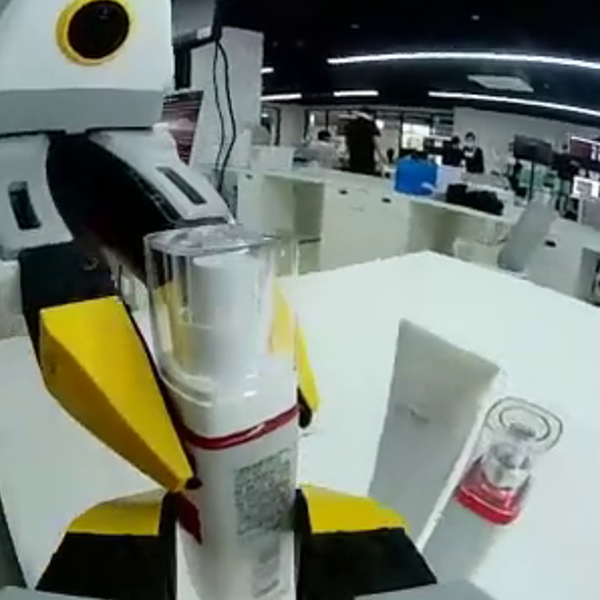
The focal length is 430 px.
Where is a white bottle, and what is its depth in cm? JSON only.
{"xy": [224, 353], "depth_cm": 8.5}
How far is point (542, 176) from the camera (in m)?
4.106
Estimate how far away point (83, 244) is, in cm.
10.9
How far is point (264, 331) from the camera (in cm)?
8.6
